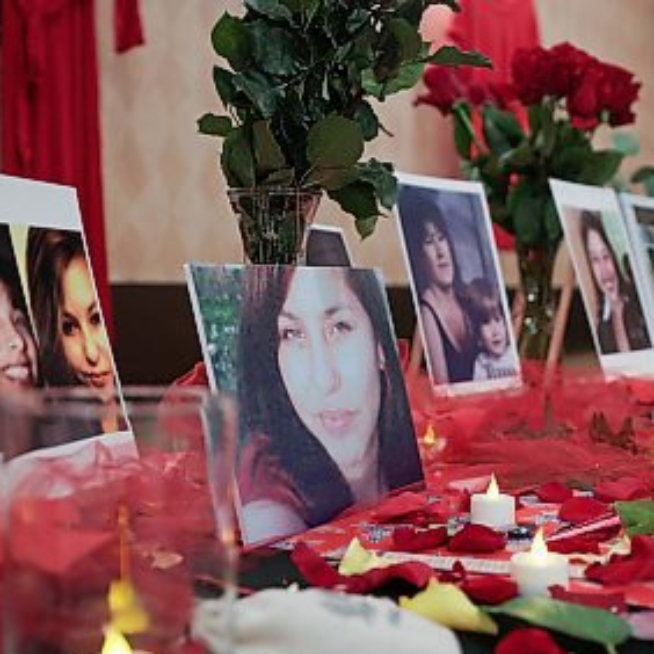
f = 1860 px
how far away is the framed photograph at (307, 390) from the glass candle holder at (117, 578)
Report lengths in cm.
41.8 cm

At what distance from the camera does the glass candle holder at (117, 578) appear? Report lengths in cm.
87.1 cm

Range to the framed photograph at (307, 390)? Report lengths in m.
1.272 m

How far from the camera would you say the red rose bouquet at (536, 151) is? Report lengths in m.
2.050 m

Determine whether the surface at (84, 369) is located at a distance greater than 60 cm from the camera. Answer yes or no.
yes

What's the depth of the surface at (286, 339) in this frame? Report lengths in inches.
49.8 in

